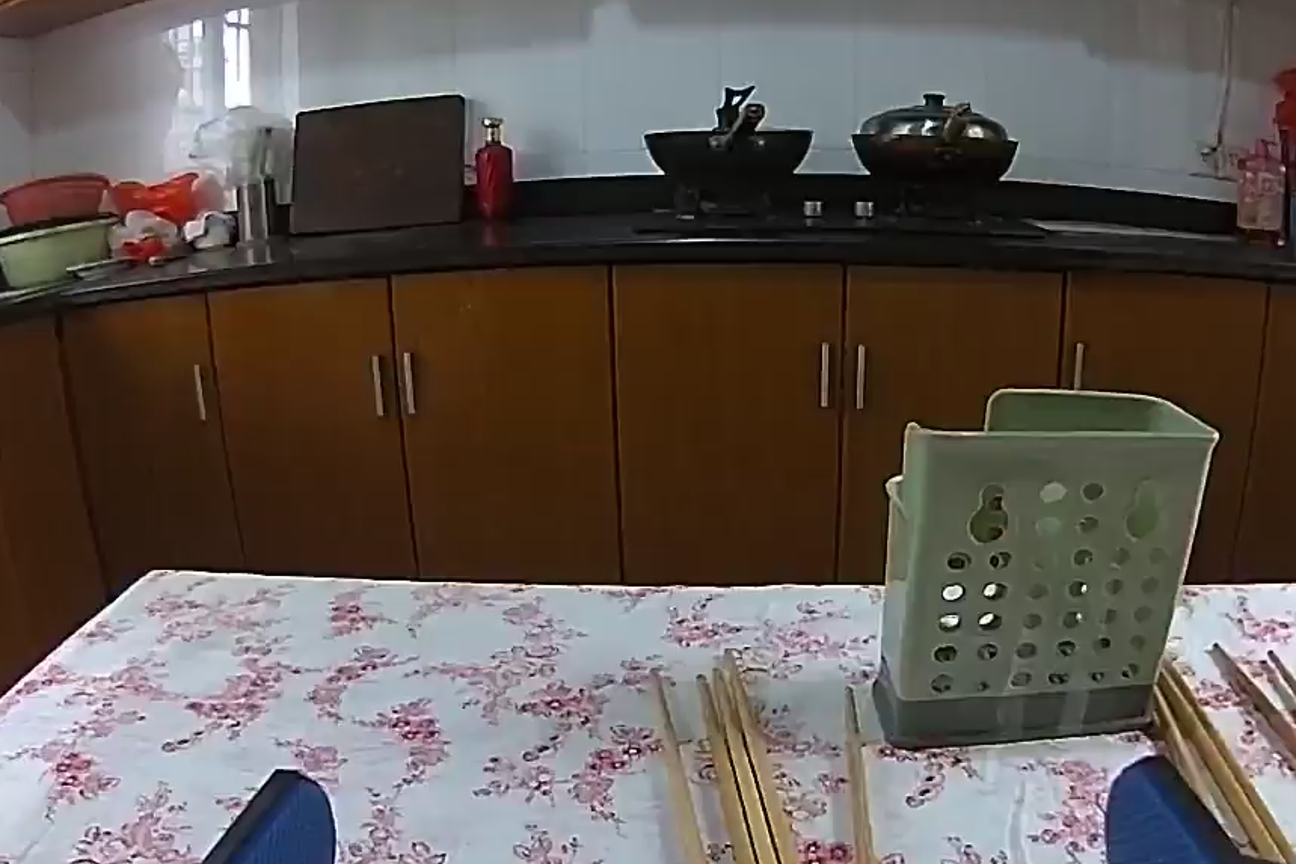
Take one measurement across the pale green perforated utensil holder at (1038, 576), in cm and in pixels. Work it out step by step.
Actual size ≈ 14.9 cm
Opposite edges: (1032, 737), (1057, 389)
Size in the image = sqrt((1057 - 1032)^2 + (737 - 389)^2) = 349 px
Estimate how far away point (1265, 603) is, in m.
0.486
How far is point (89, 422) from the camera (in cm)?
149.2
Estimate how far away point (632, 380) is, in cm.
146.5
